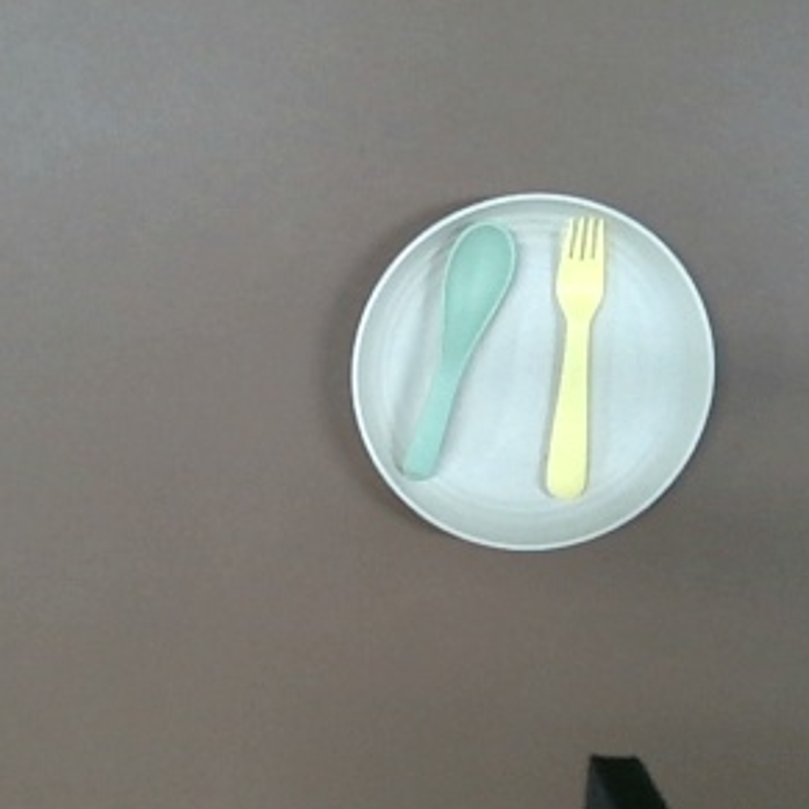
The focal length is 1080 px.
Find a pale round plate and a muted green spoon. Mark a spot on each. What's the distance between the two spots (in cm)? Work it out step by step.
Pale round plate: at (651, 362), depth: about 61.3 cm
Muted green spoon: at (479, 271), depth: about 59.9 cm
Gap across the image: about 11.2 cm
Depth gap = 61.3 - 59.9 = 1.4 cm
Distance = sqrt(gap across the image^2 + depth gap^2) = sqrt(11.2^2 + 1.4^2) = 11.3 cm
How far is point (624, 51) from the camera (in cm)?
58.7
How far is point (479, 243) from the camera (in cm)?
59.6
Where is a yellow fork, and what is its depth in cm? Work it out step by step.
Pixel: (585, 237)
Edge pixels: (568, 499), (584, 218)
Apparent size = sqrt((584 - 568)^2 + (499 - 218)^2) = 281 px
Actual size: about 16.0 cm
Distance from the camera = focal length * actual size / apparent size = 1080 * 16.0 / 281 = 61.5 cm
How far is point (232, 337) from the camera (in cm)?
62.1
